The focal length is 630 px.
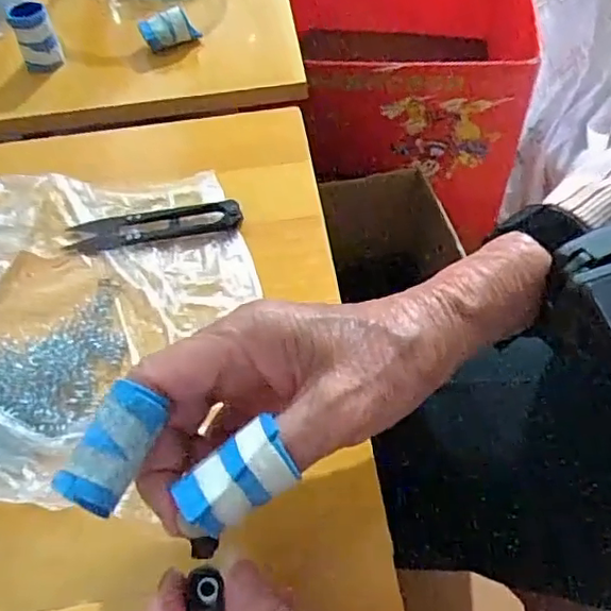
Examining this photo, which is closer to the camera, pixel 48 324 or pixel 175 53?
pixel 48 324

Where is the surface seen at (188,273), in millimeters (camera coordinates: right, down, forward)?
(-65, -18, 353)

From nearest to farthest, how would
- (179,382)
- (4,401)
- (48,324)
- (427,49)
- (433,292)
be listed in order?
1. (179,382)
2. (433,292)
3. (4,401)
4. (48,324)
5. (427,49)

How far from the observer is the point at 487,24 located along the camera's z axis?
3.450ft

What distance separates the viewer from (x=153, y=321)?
0.339 metres

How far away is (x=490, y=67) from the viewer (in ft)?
2.294

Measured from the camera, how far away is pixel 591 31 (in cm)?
84.1

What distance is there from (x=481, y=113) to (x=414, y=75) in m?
0.103

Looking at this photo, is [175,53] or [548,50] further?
[548,50]

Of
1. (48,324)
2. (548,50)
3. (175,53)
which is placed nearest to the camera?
(48,324)

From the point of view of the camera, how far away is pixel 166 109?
0.452 metres

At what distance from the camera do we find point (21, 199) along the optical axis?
15.07 inches

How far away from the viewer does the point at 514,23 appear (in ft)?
3.491

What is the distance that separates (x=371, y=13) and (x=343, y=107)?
38.0cm

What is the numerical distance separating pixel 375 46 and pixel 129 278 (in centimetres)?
83.2

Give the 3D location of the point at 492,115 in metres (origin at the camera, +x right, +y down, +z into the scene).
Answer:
(0.227, -0.231, 0.757)

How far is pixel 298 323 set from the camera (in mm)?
220

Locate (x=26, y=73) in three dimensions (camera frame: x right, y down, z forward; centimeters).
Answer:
(-20.5, -17.0, 46.8)

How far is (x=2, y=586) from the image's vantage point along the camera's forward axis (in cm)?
27.2

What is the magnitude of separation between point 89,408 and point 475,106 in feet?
1.983

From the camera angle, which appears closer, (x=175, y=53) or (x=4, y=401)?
(x=4, y=401)

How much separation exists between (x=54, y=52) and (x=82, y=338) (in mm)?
244

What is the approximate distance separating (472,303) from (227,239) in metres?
0.169
